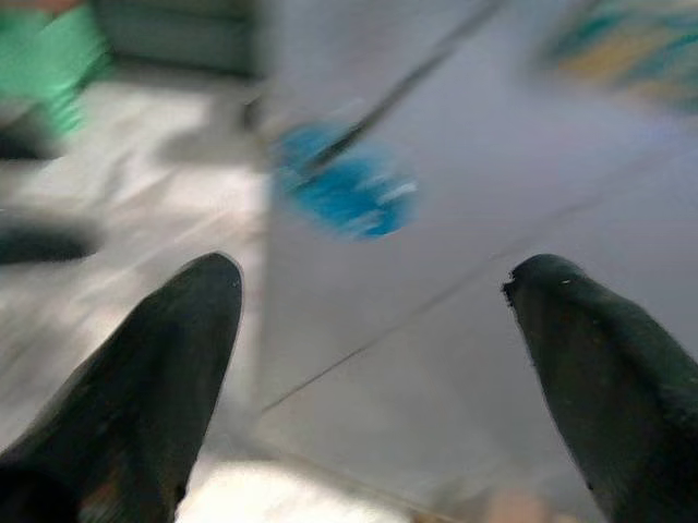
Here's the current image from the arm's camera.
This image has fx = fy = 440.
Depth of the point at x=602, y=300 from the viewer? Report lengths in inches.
approximately 3.0 inches
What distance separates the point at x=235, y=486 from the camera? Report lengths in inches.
approximately 29.8 inches
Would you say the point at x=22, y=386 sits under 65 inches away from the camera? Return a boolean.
true
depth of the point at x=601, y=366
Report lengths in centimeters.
approximately 6.8 centimeters
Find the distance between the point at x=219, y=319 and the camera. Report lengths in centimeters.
approximately 8.6 centimeters
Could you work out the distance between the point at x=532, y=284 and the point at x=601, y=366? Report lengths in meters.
approximately 0.026 meters
